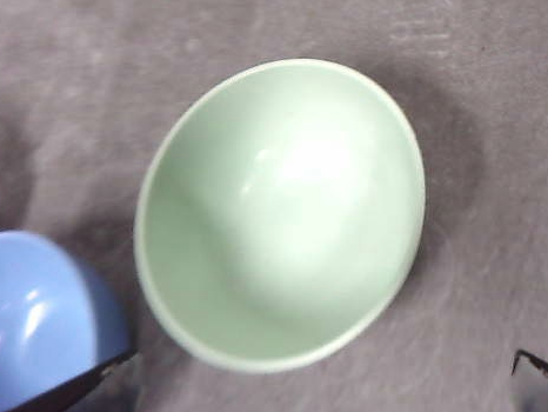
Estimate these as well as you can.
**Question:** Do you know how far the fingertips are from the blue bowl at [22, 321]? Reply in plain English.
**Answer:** Straight-line range from the fingertips to the blue bowl at [22, 321]: 273 mm.

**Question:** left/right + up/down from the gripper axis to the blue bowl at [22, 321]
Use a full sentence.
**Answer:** In gripper coordinates, pointing the fingers straight at the blue bowl at [22, 321] calls for a shift of 189 mm to the left and 82 mm down.

